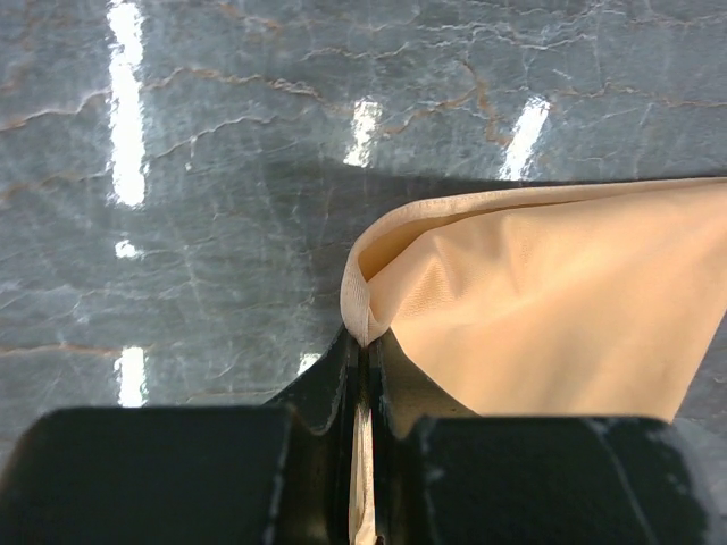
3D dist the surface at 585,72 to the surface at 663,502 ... 17.5 cm
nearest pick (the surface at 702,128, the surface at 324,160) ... The surface at 324,160
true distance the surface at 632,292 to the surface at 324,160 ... 18.3 cm
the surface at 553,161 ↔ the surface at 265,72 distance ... 11.9 cm
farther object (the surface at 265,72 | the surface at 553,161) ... The surface at 553,161
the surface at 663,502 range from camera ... 3.0 cm
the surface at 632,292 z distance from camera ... 23.8 cm
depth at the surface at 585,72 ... 16.6 cm
